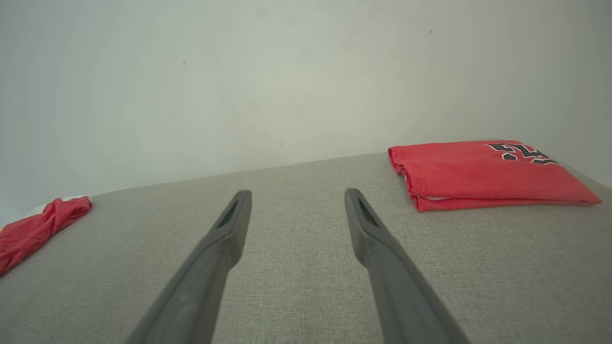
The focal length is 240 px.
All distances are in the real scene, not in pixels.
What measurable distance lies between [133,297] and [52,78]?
29.30 inches

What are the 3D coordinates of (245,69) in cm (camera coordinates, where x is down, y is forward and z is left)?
(-28.9, 55.6, 14.4)

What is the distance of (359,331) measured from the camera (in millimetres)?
190

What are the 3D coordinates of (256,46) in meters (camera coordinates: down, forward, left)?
(-0.329, 0.530, 0.113)

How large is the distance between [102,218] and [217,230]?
19.70 inches

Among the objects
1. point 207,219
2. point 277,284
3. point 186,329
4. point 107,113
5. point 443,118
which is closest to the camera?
point 186,329

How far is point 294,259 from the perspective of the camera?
258 millimetres

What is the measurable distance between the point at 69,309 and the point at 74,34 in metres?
0.673

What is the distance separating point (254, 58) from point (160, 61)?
23.8 cm

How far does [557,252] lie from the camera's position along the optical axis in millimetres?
210

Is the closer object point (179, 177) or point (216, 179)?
point (216, 179)

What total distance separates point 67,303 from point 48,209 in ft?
1.067

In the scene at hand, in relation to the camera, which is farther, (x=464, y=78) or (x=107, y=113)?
(x=107, y=113)

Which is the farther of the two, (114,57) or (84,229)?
(114,57)

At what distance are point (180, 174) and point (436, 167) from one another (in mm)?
684

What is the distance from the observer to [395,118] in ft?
1.893

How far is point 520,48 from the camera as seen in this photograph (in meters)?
0.481

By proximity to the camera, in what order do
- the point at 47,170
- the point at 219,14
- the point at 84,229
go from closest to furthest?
1. the point at 84,229
2. the point at 219,14
3. the point at 47,170

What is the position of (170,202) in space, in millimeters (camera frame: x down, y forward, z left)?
(24, 426, 248)

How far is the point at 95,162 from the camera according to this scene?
71.8 cm

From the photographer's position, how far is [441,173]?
298 millimetres

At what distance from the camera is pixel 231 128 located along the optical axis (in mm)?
629

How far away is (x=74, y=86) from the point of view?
61.0 cm
